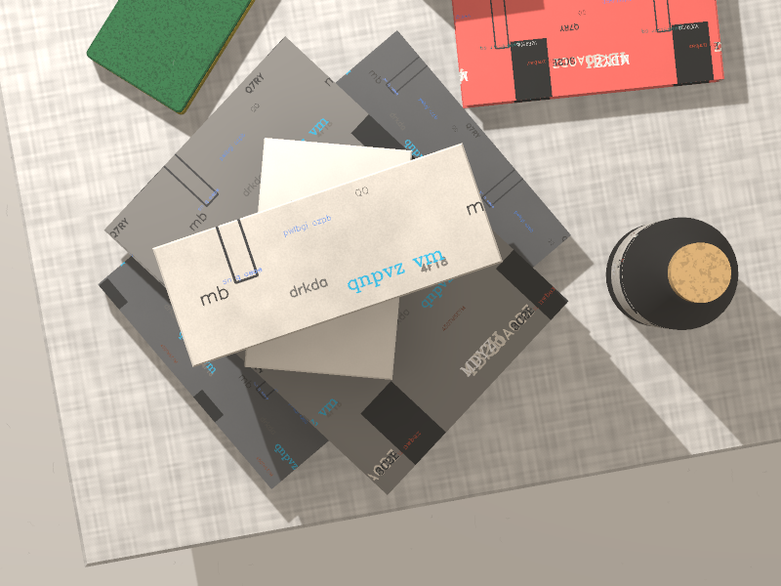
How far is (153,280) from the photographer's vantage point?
1.625m

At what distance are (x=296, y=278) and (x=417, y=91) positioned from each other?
0.307m

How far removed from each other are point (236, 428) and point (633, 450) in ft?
0.755

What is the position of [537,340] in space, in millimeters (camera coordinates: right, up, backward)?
(85, -27, -1650)

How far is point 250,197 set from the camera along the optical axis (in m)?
1.605

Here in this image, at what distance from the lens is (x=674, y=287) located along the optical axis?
4.670ft

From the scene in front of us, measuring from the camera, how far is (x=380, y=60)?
63.97 inches

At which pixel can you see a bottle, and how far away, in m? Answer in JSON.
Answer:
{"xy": [673, 273], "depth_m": 1.419}

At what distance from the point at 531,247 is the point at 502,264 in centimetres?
2.8

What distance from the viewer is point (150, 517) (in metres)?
1.650

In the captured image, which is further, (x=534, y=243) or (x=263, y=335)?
(x=534, y=243)

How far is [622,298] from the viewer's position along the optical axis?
1.570m

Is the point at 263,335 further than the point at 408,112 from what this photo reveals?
No

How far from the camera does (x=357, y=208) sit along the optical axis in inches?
52.91

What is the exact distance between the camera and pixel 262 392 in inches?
63.98

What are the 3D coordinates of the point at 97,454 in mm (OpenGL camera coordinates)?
(-170, -94, -1650)

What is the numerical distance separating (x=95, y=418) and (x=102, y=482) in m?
0.038
